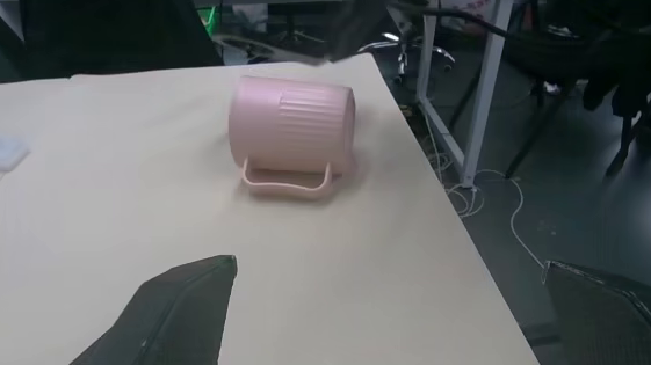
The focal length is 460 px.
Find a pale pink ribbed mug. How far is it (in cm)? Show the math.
Location: (289, 125)
Opposite edges: (287, 194), (296, 82)
Apparent size = sqrt((296 - 287)**2 + (194 - 82)**2) = 112 px
Real size ~ 9.6 cm
Distance = focal length * real size / apparent size = 460 * 9.6 / 112 = 39.4 cm
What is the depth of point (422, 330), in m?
0.299
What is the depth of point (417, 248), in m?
0.360
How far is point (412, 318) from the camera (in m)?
0.307
